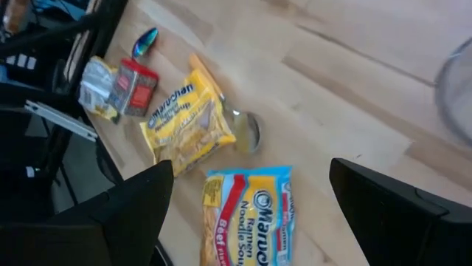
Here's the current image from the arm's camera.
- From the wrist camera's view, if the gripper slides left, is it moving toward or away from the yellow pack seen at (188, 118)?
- Toward.
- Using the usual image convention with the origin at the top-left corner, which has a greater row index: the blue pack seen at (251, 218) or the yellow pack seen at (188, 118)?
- The blue pack.
